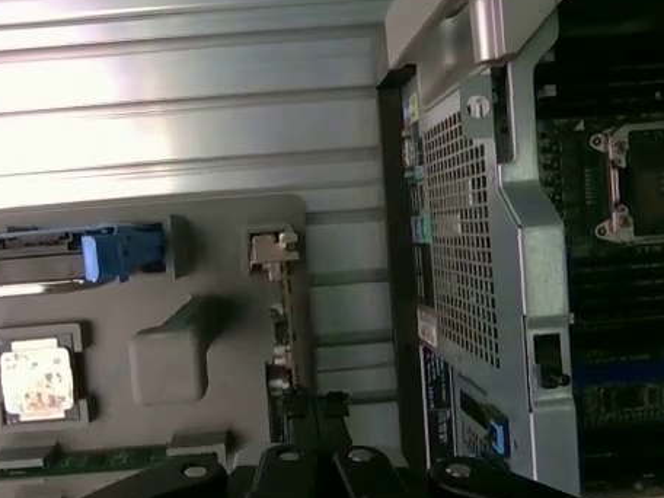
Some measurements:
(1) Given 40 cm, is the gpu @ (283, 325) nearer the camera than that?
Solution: Yep
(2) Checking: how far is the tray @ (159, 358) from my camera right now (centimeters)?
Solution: ~22.1 cm
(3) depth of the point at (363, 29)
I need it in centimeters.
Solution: ~36.8 cm
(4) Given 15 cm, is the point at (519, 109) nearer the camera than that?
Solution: Nope
